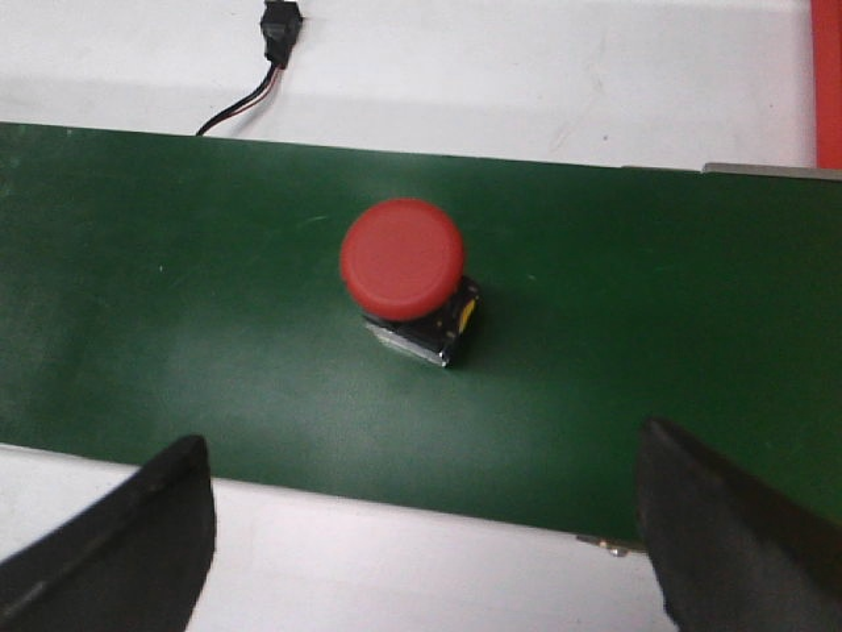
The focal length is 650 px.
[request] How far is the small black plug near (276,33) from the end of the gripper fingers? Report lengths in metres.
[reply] 0.344 meters.
